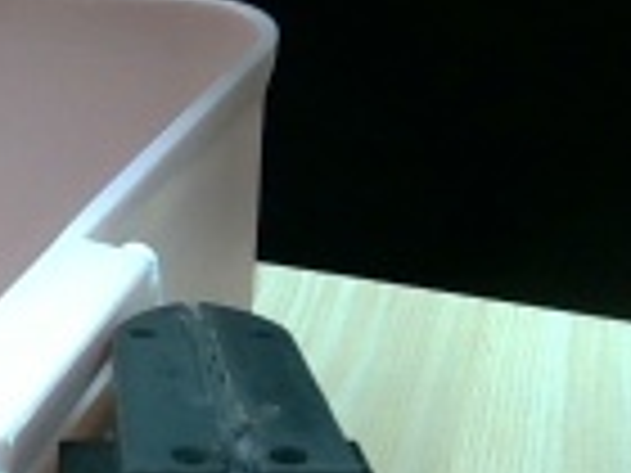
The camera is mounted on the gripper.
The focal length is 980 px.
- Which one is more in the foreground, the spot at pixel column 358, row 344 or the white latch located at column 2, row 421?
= white latch located at column 2, row 421
